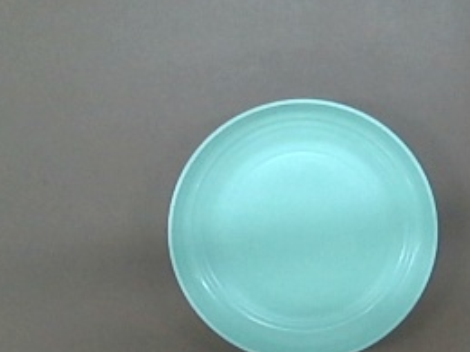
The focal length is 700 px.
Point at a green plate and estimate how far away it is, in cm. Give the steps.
Location: (302, 217)
Edges: (169, 231), (436, 231)
Size in pixels = 436 − 169 = 267 px
True size ≈ 19.8 cm
Depth = focal length × true size ÷ size in pixels = 700 × 19.8 ÷ 267 = 51.9 cm
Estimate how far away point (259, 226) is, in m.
0.538
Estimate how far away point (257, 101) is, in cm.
52.6
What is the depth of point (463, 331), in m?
0.558
